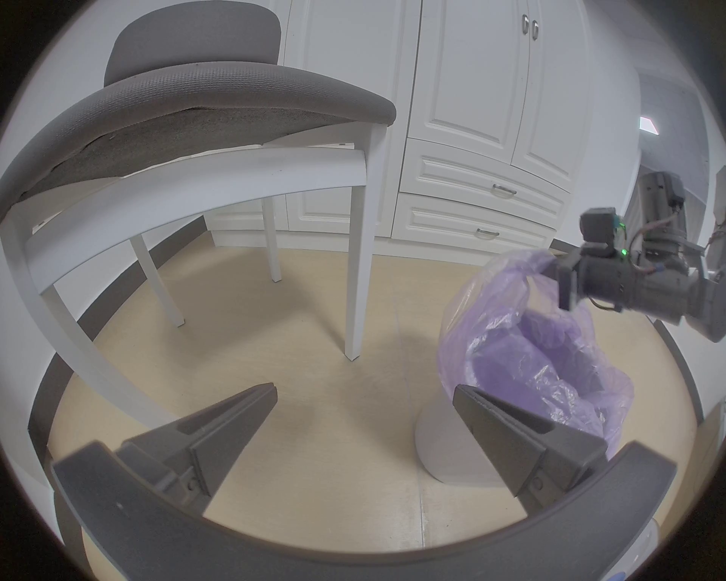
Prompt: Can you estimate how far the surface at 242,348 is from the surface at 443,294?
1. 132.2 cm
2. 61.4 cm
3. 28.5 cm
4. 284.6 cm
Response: 2

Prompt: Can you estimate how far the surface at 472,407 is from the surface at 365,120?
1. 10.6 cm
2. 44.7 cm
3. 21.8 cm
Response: 3

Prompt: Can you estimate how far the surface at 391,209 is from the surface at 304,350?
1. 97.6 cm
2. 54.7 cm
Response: 2

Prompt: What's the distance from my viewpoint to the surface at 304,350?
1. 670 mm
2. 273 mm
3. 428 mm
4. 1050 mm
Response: 3

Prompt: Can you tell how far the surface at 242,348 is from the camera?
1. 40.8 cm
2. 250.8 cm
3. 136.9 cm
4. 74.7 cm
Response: 1

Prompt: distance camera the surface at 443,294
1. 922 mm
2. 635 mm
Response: 2

